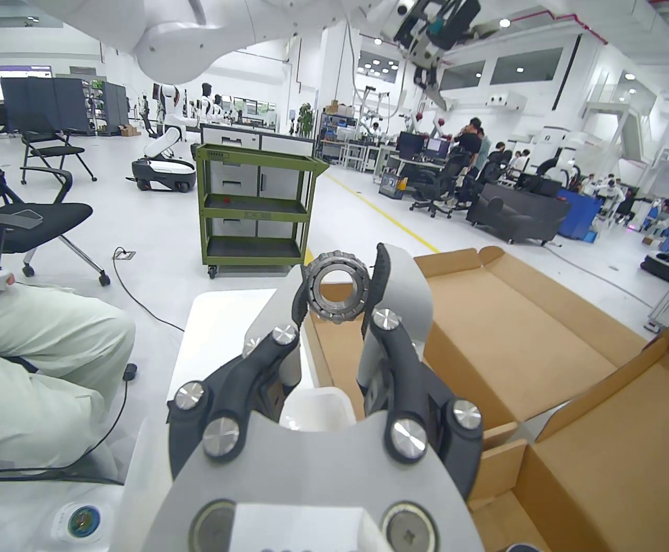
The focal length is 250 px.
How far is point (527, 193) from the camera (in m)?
2.938
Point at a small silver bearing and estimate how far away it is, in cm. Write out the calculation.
Position in the image: (335, 311)
Edge pixels: (338, 250), (338, 323)
Span in pixels = 323 − 250 = 73 px
True span ≈ 3.6 cm
Depth = focal length × true span / span in pixels = 250 × 3.6 / 73 = 12.3 cm
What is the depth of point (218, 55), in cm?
35.3
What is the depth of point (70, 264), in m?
1.456
